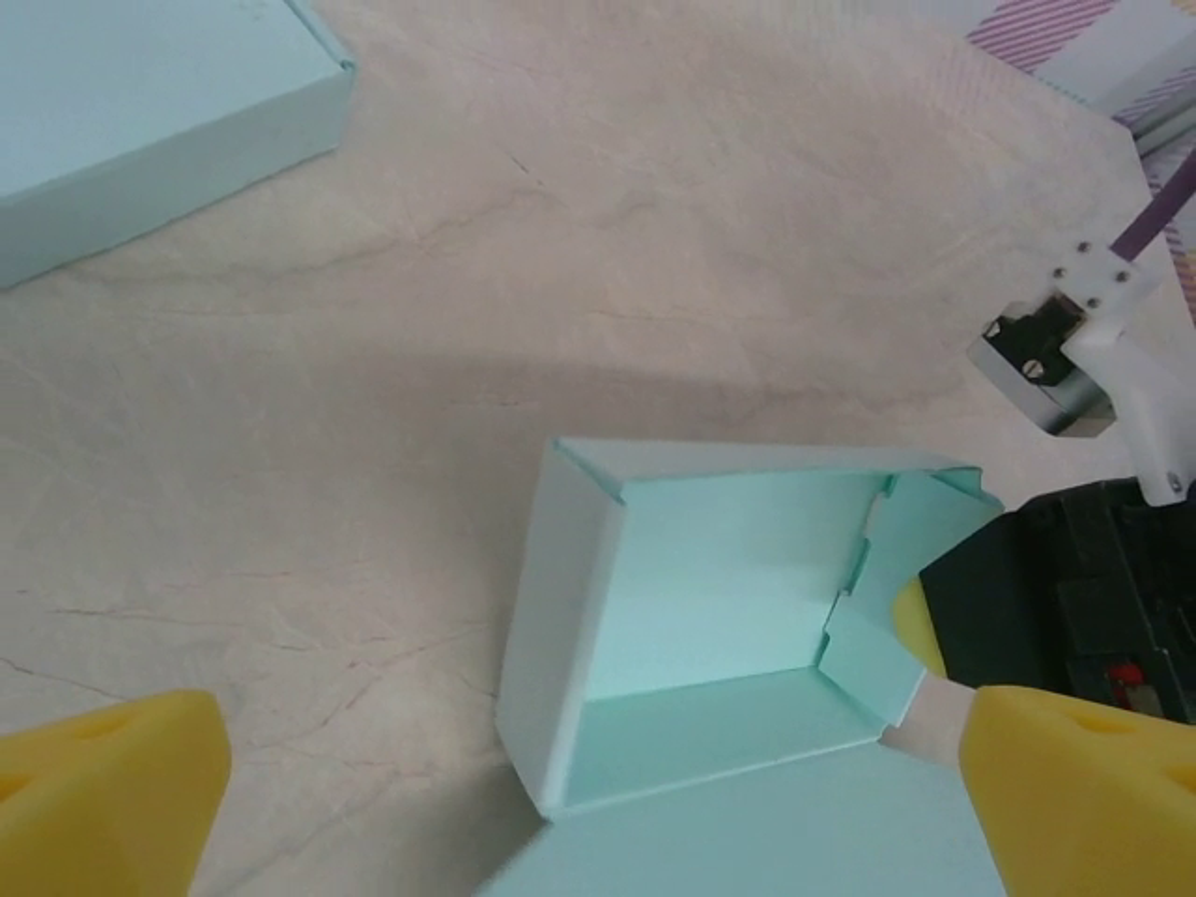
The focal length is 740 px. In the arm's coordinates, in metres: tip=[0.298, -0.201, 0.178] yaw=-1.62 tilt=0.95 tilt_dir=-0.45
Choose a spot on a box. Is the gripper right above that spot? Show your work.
Box: at (142, 111)
Spot straight below the gripper: (341, 742)
Offset right in the image ≈ -0.088 m
Offset up in the image ≈ 0.171 m
Image right, in the arm's axes = (cos(yaw), sin(yaw)) = (cos(-1.62), sin(-1.62)) = (-0.049, -0.999)
Image up, in the arm's axes = (-sin(yaw), cos(yaw)) = (0.999, -0.049)
Move = offset right × image right + offset up × image up = -0.088 × (-0.049, -0.999) + 0.171 × (0.999, -0.049) = (0.175, 0.080) m
Goal = tip + move = (0.298, -0.201) + (0.175, 0.080) = (0.473, -0.121) m
Distance to move = √(0.175² + 0.080²) = 0.192 m
Lined up (within 0.02 m)? 0.192 ≥ 0.02, so no
